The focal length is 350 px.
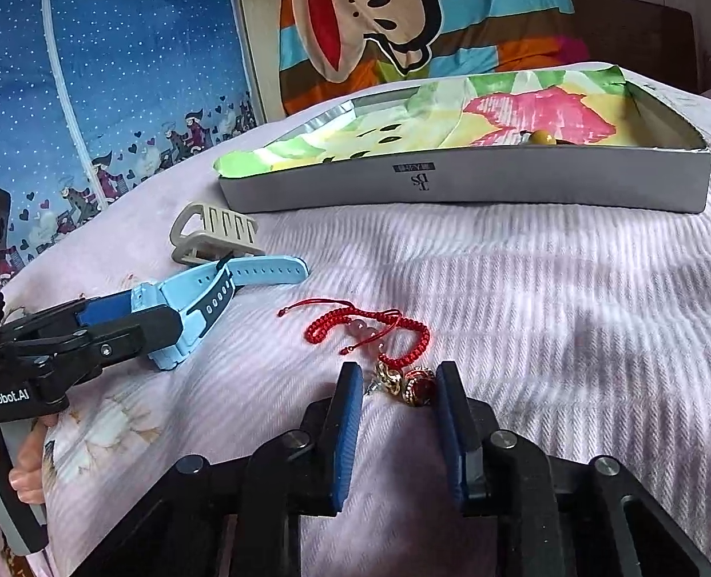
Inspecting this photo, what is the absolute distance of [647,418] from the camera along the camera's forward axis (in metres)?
0.065

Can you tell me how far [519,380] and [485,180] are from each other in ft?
0.346

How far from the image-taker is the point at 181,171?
354 millimetres

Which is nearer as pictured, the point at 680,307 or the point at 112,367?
the point at 680,307

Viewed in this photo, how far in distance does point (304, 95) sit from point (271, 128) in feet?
3.687

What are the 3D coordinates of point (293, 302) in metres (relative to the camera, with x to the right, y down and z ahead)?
(-0.032, 0.007, 0.178)

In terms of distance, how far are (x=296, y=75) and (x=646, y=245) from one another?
156.6 centimetres

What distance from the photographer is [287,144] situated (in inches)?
13.37

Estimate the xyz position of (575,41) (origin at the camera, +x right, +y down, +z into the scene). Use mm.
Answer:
(861, -1019, 954)

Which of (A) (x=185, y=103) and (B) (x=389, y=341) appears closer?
(B) (x=389, y=341)

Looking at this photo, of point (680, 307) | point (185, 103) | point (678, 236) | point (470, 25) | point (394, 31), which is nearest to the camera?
point (680, 307)

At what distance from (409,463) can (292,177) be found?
186mm

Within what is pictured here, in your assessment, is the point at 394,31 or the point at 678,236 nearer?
the point at 678,236

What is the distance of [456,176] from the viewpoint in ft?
0.556

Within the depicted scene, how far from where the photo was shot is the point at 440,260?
6.11 inches

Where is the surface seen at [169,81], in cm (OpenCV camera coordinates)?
(-60.5, -63.9, 85.2)

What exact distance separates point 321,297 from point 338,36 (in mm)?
1473

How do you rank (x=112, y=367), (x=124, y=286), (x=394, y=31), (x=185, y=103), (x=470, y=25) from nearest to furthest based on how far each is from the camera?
(x=112, y=367)
(x=124, y=286)
(x=185, y=103)
(x=470, y=25)
(x=394, y=31)

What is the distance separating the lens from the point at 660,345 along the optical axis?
0.078 meters

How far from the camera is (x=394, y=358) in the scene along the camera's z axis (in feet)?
0.434

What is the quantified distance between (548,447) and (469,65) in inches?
53.64

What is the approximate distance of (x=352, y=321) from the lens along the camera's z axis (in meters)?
0.156

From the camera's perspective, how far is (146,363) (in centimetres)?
16.2
